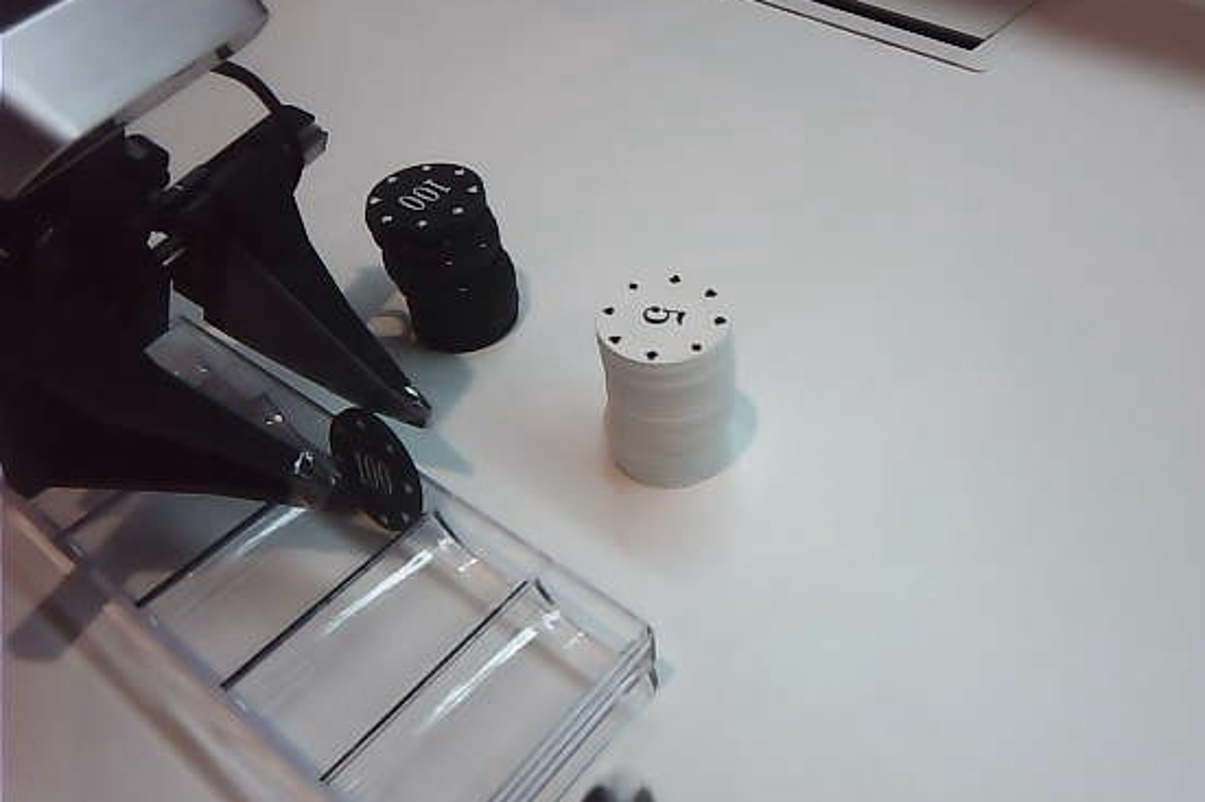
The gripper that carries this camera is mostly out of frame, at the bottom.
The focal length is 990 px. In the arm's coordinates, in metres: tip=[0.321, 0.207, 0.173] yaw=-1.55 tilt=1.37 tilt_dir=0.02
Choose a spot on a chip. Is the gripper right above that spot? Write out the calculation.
Chip: pixel (375, 473)
Going straight down, the gripper lands: below the picture
Error right in the picture ≈ -0.093 m
Error up in the picture ≈ 0.146 m
Picture right, in the arm's axes = (cos(yaw), sin(yaw)) = (cos(-1.55), sin(-1.55)) = (0.021, -1.000)
Picture up, in the arm's axes = (-sin(yaw), cos(yaw)) = (1.000, 0.021)
Move = error right · picture right + error up · picture up = -0.093 · (0.021, -1.000) + 0.146 · (1.000, 0.021) = (0.144, 0.096) m
Goal = tip + move = (0.321, 0.207) + (0.144, 0.096) = (0.465, 0.303) m
Distance to move = √(0.144² + 0.096²) = 0.173 m
Lined up (within 0.02 m)? 0.173 ≥ 0.02, so no
